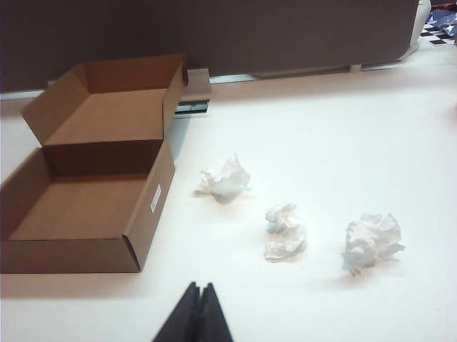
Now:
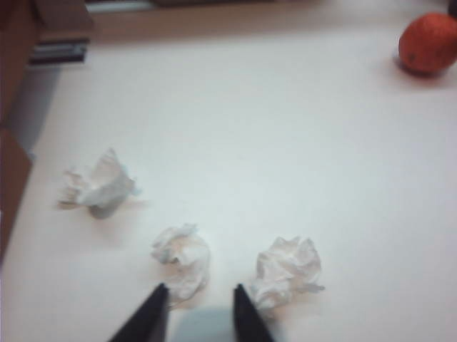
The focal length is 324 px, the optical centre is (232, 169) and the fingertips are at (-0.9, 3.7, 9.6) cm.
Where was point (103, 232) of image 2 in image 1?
[224, 212]
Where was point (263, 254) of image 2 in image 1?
[352, 223]
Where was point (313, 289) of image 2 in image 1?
[395, 249]
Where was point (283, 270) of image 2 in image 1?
[369, 232]
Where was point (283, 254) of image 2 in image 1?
[369, 224]
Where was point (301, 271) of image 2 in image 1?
[384, 235]
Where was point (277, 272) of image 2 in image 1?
[364, 233]
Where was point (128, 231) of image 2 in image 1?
[243, 212]
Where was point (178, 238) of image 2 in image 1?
[283, 211]
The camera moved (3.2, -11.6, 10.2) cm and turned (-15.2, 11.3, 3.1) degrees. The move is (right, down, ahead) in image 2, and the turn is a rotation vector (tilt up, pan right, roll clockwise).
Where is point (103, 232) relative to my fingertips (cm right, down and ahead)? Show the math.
In image 1: (224, 212)
Lens distortion: small
Without the rotation = (224, 212) rotated by (15.2, -11.3, -3.1) degrees = (159, 127)
Shift in y = 127 - 232 = -105 px
Pixels from centre = 127 - 169 = -42 px
Depth = (focal length * move down - pixels from centre * move ahead) / shift = (324 * (-11.6) - (-42) * 10.2) / (-105) = (-3758.4 - (-428.4)) / (-105) = -3330 / (-105) = 31.7 cm
Right of the camera = (x - centre x) * depth / focal length = (103 - 232) * 31.7 / 324 = -12.6 cm
Down from the camera = (y - centre y) * depth / focal length = (232 - 169) * 31.7 / 324 = 6.2 cm
From the fingertips = (right, down, depth) - fingertips = (-12.6, 6.2, 31.7) - (-0.9, 3.7, 9.6) = (-11.7, 2.5, 22.1) cm
Would the fingertips close on that exact spot? no
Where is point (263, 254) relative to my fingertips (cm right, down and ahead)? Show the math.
In image 1: (352, 223)
Lens distortion: small
Without the rotation = (352, 223) rotated by (15.2, -11.3, -3.1) degrees = (283, 131)
Shift in y = 131 - 254 = -123 px
Pixels from centre = 131 - 169 = -38 px
Depth = (focal length * move down - pixels from centre * move ahead) / shift = (324 * (-11.6) - (-38) * 10.2) / (-123) = (-3758.4 - (-387.6)) / (-123) = -3370.8 / (-123) = 27.4 cm
Right of the camera = (x - centre x) * depth / focal length = (263 - 232) * 27.4 / 324 = 2.6 cm
Down from the camera = (y - centre y) * depth / focal length = (254 - 169) * 27.4 / 324 = 7.2 cm
From the fingertips = (right, down, depth) - fingertips = (2.6, 7.2, 27.4) - (-0.9, 3.7, 9.6) = (3.5, 3.5, 17.8) cm
Would the fingertips close on that exact spot? no
